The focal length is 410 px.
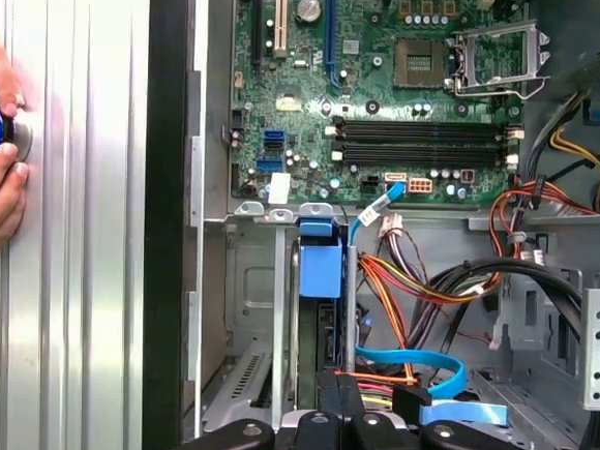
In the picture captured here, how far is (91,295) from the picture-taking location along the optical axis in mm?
378

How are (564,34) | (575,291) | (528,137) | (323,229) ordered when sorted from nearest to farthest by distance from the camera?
(323,229), (575,291), (564,34), (528,137)

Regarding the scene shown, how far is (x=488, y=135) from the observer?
334 mm

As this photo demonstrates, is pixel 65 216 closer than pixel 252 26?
No

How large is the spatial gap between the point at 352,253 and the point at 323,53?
0.682 ft

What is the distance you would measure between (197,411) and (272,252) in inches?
6.99

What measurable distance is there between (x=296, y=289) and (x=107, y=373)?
0.263 meters

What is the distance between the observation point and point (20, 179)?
370mm

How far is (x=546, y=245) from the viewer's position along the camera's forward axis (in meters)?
0.295

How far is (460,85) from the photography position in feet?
1.109

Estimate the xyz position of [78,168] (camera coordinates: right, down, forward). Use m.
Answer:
(-0.204, -0.052, 0.379)

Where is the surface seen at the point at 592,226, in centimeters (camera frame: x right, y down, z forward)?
(17.8, 0.1, 24.3)

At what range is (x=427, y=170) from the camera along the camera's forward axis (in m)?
0.341

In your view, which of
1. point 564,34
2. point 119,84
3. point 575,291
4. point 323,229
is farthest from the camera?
point 119,84

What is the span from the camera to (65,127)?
380mm

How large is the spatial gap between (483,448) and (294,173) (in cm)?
27.7

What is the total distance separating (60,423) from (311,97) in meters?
0.376

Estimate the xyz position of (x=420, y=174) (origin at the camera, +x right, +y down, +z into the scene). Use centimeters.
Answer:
(10.1, -4.2, 34.2)

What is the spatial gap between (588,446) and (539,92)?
26.0cm

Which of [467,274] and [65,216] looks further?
[65,216]

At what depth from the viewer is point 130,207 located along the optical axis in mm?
377

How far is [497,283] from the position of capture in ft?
1.003

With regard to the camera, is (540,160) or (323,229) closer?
(323,229)
